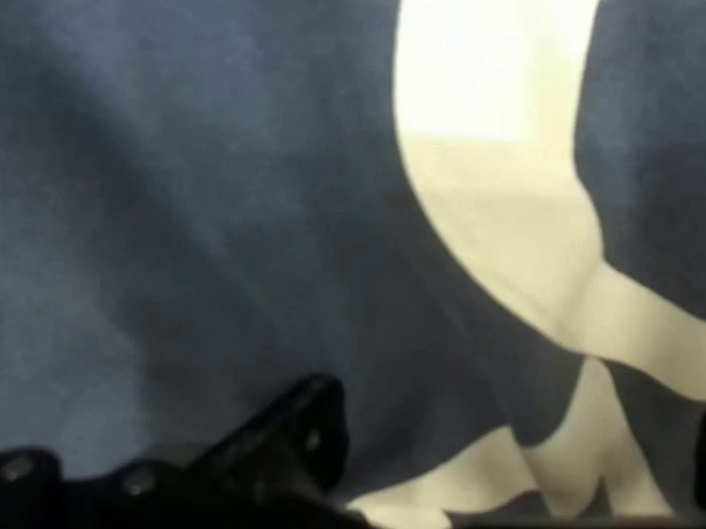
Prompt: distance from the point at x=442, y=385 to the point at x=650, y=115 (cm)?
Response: Roughly 6.3 centimetres.

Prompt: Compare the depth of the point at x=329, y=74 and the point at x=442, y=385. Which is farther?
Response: The point at x=442, y=385.

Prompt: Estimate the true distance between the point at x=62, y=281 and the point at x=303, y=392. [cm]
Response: Roughly 5.1 centimetres.

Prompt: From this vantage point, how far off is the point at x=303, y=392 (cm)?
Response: Roughly 13.4 centimetres.

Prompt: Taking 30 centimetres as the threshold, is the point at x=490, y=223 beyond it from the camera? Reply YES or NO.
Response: NO.

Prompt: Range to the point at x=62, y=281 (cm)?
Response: Roughly 13.7 centimetres.

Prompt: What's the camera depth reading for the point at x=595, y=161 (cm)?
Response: Roughly 12.4 centimetres.

